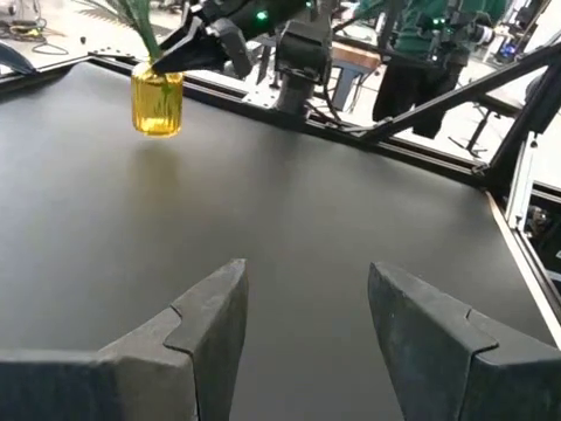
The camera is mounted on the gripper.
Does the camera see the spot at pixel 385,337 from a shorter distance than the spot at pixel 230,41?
Yes
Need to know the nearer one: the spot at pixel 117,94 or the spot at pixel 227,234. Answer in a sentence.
That would be the spot at pixel 227,234.
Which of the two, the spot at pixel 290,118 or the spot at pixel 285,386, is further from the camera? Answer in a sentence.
The spot at pixel 290,118 is further.
